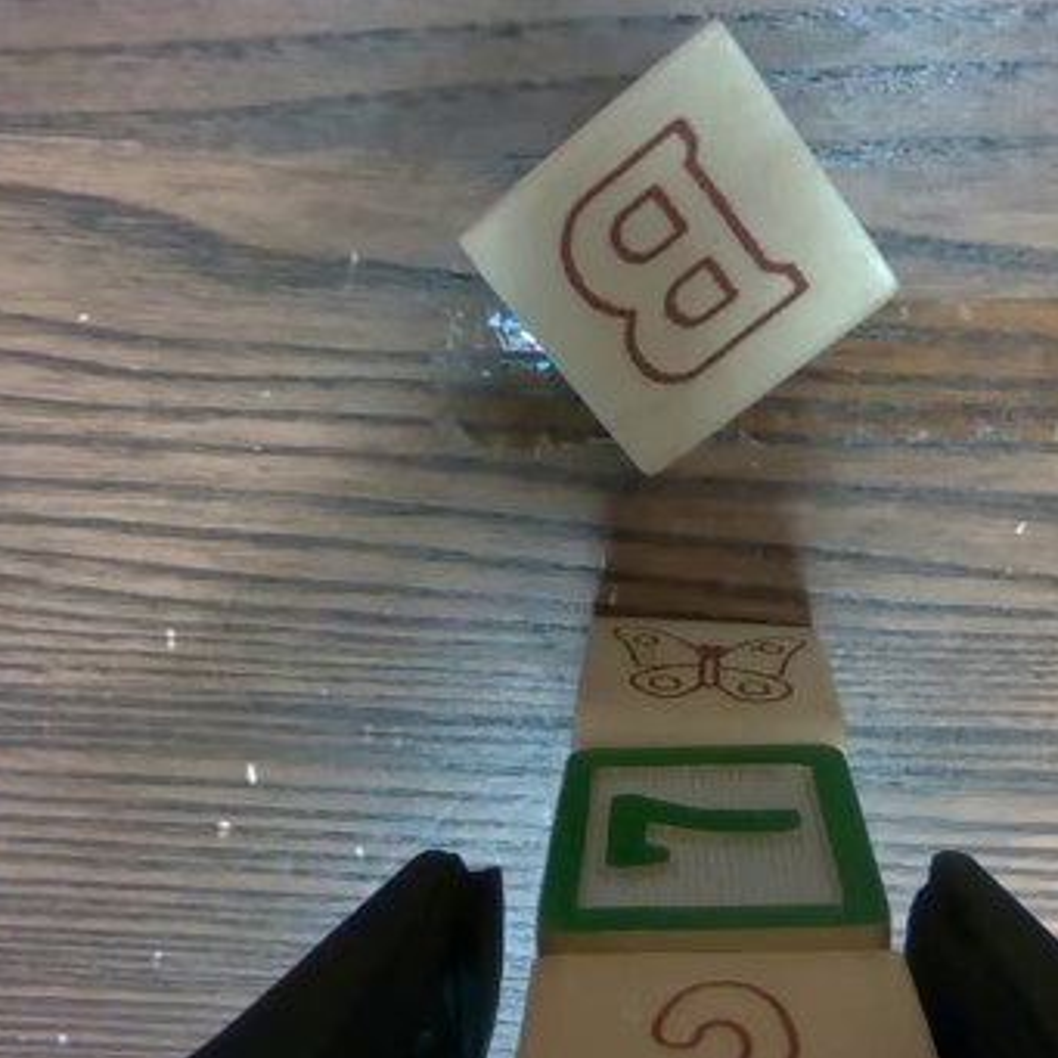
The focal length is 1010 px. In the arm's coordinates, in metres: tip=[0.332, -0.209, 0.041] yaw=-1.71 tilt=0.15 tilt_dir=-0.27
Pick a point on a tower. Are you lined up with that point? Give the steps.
Tower: pixel (715, 839)
Spot straight below the gripper: (658, 690)
Gap right in the picture ≈ 0.005 m
Gap up in the picture ≈ 0.009 m, ignoring height (the point only appears below the landing spot because of the viewpoint)
Picture right, in the arm's axes = (cos(yaw), sin(yaw)) = (cos(-1.71), sin(-1.71)) = (-0.139, -0.990)
Picture up, in the arm's axes = (-sin(yaw), cos(yaw)) = (0.990, -0.139)
Move = gap right × picture right + gap up × picture up = 0.005 × (-0.139, -0.990) + 0.009 × (0.990, -0.139) = (0.008, -0.006) m
New position = tip + move = (0.332, -0.209) + (0.008, -0.006) = (0.340, -0.215) m
Length of the move = √(0.008² + (-0.006)²) = 0.010 m
Lined up (within 0.02 m)? 0.010 < 0.02, so yes
